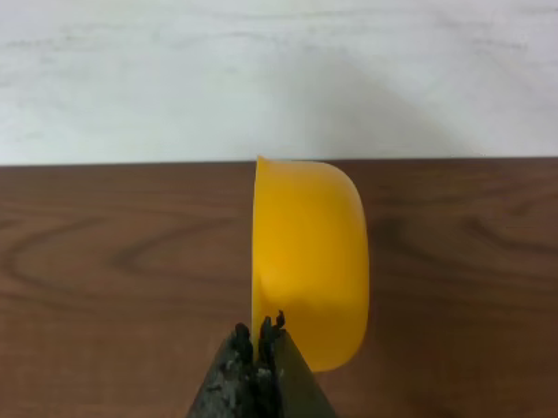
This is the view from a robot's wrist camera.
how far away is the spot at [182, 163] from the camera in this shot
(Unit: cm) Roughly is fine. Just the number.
44
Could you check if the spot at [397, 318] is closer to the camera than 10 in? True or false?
False.
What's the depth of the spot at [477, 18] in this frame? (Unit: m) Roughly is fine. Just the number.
0.32
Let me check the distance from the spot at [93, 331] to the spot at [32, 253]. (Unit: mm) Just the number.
101
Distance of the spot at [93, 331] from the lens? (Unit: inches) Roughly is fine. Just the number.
14
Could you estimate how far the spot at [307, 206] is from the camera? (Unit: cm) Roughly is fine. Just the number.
12
